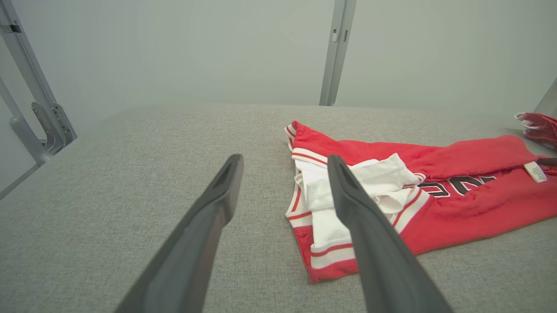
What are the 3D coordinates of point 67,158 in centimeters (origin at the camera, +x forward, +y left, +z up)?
(30.4, 32.3, -1.7)

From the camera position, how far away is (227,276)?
18.0 centimetres

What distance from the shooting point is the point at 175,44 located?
68.8cm

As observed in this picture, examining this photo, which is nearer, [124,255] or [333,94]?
[124,255]

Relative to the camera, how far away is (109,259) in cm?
18.3

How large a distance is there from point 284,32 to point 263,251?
690 millimetres

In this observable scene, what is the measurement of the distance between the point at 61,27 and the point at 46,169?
646mm

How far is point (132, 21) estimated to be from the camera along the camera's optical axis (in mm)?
639

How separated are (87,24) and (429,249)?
996 mm

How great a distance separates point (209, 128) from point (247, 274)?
0.259 meters

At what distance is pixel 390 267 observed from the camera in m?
0.057

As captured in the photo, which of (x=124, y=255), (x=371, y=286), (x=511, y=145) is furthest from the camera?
(x=511, y=145)

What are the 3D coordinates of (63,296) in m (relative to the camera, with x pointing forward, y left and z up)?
(0.158, 0.178, -0.122)

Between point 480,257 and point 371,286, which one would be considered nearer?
point 371,286

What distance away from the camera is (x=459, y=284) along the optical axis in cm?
18.6

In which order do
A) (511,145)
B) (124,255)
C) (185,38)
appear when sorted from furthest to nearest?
(185,38) → (511,145) → (124,255)

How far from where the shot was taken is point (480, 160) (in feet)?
0.954

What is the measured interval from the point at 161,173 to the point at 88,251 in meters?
0.110

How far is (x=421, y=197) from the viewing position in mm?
229

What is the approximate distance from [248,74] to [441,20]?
0.690 m

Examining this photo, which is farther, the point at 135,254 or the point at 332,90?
the point at 332,90

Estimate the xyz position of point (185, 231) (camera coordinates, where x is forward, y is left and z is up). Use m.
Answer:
(0.063, 0.029, -0.025)

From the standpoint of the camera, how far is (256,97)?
2.642 ft
